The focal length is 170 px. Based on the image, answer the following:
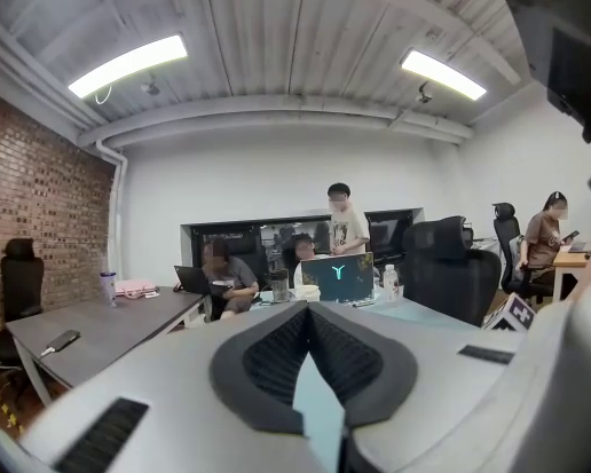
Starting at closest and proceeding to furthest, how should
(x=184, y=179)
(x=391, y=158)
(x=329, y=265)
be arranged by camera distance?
1. (x=329, y=265)
2. (x=184, y=179)
3. (x=391, y=158)

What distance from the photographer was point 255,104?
1314 millimetres

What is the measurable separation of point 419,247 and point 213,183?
6.724 feet

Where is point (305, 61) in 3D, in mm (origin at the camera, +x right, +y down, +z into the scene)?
(102, -1704, 1202)

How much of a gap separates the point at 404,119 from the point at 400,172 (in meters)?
0.819

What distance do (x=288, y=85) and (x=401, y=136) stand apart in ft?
6.060

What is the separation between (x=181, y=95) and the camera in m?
1.370

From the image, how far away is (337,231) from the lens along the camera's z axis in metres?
1.747

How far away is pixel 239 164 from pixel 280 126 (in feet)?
2.371

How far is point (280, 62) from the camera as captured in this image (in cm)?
119.8

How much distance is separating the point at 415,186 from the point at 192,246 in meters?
3.202

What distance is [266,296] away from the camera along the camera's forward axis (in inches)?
38.13

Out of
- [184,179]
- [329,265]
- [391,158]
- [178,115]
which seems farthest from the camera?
[391,158]

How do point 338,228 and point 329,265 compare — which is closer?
point 329,265

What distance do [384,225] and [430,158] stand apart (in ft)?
4.573

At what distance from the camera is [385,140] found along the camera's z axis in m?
2.120

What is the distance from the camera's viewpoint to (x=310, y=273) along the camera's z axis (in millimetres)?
781

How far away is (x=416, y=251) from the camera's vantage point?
69.6 cm

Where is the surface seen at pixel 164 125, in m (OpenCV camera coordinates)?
(-1.410, -1.157, 1.351)

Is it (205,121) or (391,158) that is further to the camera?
(391,158)

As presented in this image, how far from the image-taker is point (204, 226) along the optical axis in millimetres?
2038

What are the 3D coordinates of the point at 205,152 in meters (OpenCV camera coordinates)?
(-1.122, -1.023, 1.846)

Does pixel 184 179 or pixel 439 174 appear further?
pixel 439 174
